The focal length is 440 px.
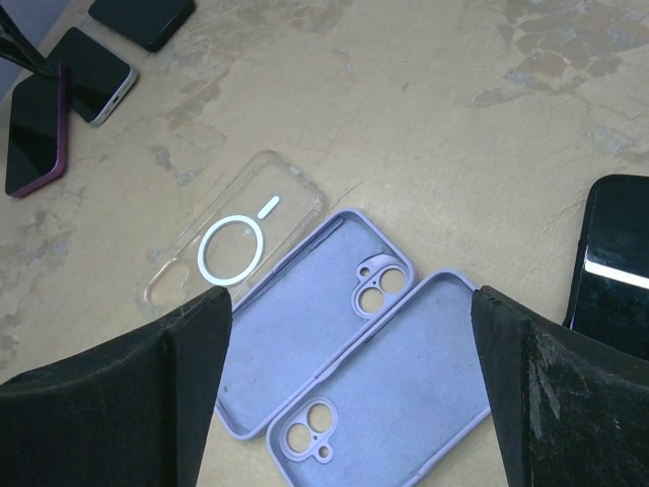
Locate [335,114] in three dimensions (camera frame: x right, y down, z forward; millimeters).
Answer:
(9, -98, 336)

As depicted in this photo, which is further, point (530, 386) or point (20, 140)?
point (20, 140)

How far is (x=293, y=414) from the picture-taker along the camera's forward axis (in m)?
0.263

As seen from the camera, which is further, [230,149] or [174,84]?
[174,84]

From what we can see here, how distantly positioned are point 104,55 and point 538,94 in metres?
0.423

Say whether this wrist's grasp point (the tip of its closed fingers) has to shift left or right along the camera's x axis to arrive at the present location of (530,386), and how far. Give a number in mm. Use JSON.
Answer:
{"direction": "right", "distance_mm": 38}

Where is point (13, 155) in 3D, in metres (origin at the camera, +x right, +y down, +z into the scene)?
(-0.315, -0.089, 0.468)

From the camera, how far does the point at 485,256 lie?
25.4 centimetres

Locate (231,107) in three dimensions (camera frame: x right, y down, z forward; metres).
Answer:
(-0.078, -0.116, 0.382)

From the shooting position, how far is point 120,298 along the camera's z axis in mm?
354

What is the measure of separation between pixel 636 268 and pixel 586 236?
28 millimetres

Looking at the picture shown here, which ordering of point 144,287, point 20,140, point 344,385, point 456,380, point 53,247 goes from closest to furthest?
point 456,380 < point 344,385 < point 144,287 < point 53,247 < point 20,140

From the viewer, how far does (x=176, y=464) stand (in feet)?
0.347

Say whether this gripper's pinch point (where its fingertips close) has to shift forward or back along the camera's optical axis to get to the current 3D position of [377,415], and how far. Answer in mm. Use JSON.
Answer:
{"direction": "forward", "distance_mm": 94}

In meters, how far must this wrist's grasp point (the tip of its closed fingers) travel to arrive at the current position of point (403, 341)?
0.116

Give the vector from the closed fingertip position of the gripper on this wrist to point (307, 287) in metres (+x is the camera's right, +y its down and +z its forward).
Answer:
(-0.020, 0.011, 0.139)

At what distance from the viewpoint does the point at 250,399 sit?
0.278 metres

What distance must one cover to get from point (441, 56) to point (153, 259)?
26.7 centimetres

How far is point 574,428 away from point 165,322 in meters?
0.093

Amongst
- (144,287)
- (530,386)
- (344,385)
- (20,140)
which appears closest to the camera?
(530,386)

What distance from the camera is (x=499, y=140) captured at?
10.87 inches

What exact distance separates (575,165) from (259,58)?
274mm

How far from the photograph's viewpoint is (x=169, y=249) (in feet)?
1.157

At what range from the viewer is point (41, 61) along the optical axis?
17.68 inches

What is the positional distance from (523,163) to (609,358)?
20.8 cm

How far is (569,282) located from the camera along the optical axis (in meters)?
0.231

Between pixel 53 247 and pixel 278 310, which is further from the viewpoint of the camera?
pixel 53 247
